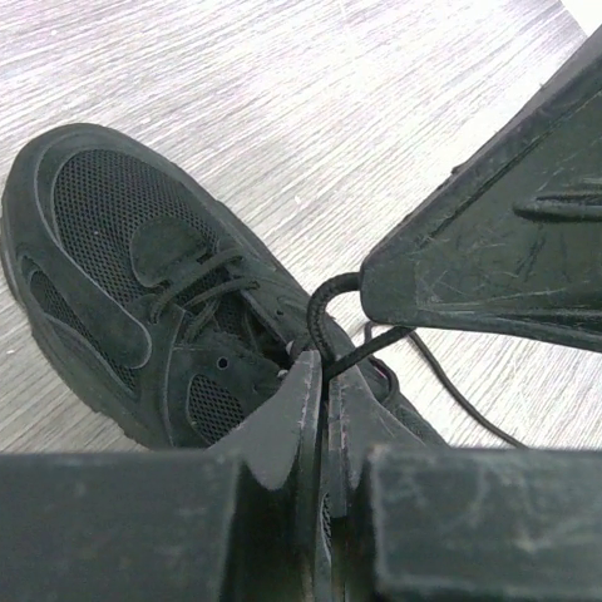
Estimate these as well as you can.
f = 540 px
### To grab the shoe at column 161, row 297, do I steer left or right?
Left, that's it.

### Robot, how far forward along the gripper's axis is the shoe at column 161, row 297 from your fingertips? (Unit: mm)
Around 41 millimeters to go.

